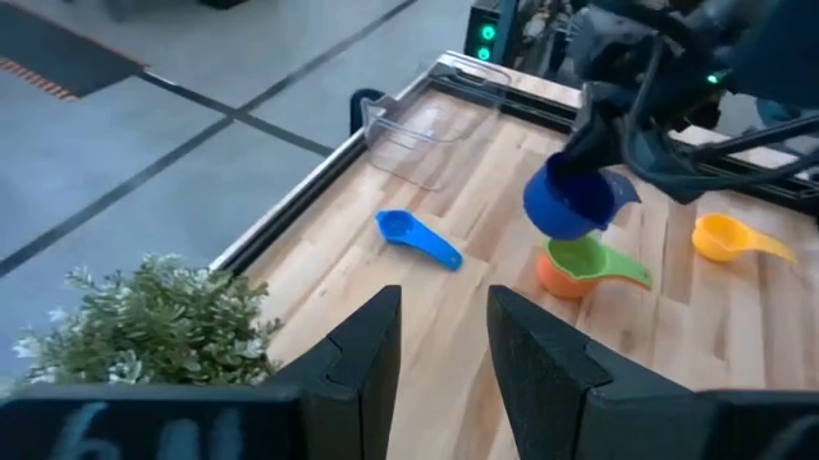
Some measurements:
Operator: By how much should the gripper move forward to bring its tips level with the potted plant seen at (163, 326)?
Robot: roughly 0.124 m
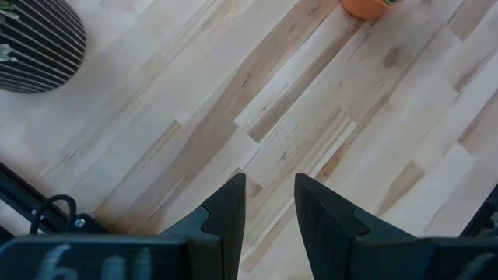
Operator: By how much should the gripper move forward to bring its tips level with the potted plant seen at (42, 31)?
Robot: roughly 0.156 m
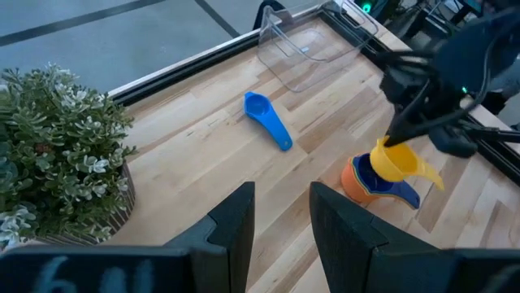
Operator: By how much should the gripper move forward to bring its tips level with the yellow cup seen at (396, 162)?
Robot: roughly 0.296 m
